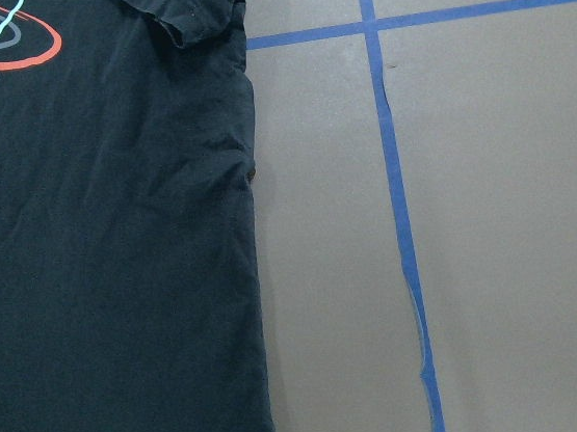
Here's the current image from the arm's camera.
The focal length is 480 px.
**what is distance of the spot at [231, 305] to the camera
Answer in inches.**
About 12.5 inches.

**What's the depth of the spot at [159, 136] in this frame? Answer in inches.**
About 14.0 inches.

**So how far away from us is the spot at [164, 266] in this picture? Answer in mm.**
About 330 millimeters.

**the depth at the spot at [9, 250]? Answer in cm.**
About 34.2 centimeters.

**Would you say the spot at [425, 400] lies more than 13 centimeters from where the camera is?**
Yes.

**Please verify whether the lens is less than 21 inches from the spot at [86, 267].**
Yes.

